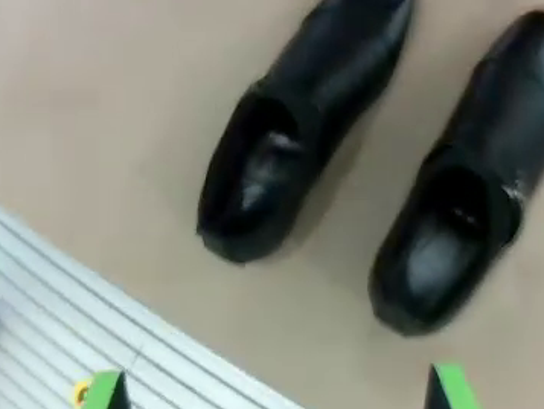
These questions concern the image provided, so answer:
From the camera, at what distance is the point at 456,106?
1.287 ft

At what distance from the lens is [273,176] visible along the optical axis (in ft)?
1.364

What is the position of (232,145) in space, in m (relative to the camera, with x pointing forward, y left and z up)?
(0.393, 0.028, 0.042)

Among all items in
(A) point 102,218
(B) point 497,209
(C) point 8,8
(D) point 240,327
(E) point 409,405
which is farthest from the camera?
(C) point 8,8

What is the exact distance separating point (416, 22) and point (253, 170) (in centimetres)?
19.0

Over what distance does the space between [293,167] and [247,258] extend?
7.7 cm

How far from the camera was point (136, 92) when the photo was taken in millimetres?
501

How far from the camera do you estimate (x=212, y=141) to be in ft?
1.576

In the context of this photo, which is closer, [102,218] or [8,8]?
[102,218]

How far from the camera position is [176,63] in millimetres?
493

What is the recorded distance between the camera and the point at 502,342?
411mm

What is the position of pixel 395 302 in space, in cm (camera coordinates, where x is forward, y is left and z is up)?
(34.4, -7.9, -6.2)

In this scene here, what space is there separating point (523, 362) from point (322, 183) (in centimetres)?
22.3

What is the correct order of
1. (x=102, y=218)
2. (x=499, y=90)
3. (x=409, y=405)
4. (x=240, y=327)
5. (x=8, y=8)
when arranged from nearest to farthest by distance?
(x=499, y=90) < (x=409, y=405) < (x=240, y=327) < (x=102, y=218) < (x=8, y=8)

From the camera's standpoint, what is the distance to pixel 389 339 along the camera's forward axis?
0.434 m

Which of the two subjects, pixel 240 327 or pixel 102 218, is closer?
pixel 240 327

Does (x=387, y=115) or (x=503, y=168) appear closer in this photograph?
(x=503, y=168)

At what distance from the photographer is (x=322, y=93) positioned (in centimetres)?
38.0

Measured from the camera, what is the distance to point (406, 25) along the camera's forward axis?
0.421 m

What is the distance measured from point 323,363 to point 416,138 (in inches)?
7.89

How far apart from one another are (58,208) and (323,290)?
0.269 m

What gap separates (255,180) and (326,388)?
18.3 cm

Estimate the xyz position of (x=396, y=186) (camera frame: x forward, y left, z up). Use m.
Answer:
(0.439, -0.101, 0.014)
